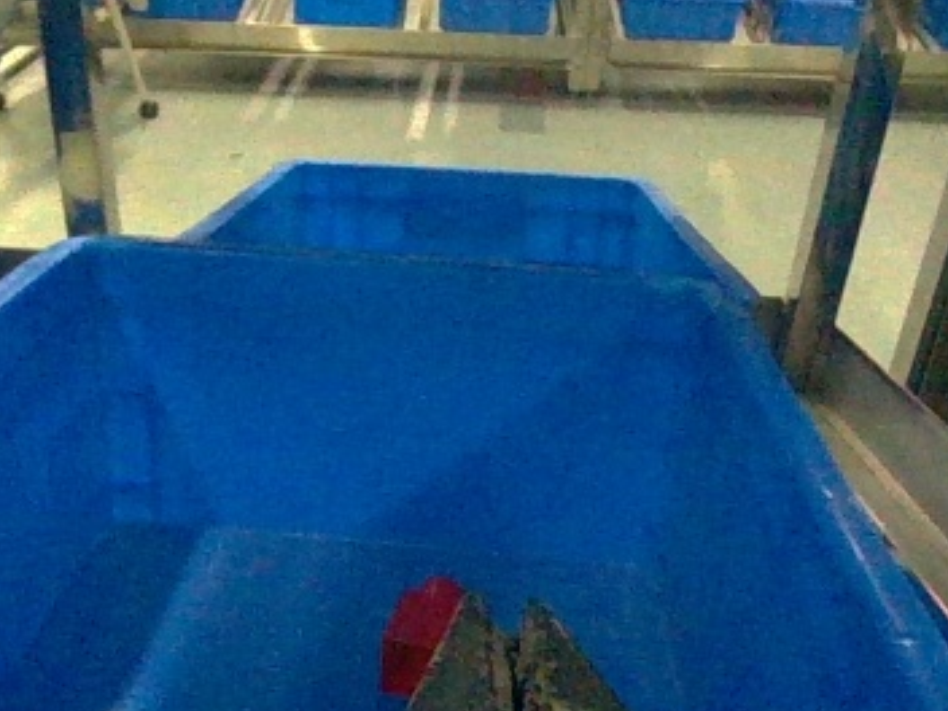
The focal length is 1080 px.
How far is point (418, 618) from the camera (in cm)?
49.5
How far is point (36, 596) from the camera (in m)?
0.503
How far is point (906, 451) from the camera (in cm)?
81.5
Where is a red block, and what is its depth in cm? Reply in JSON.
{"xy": [426, 610], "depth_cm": 50.1}
